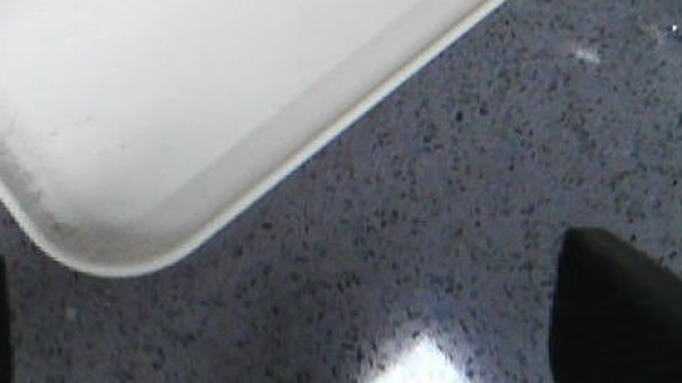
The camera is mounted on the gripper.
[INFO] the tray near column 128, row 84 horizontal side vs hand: left
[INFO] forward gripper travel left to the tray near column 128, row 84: 0.161 meters
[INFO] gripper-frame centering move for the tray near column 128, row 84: left: 0.044 meters, down: 0.035 meters
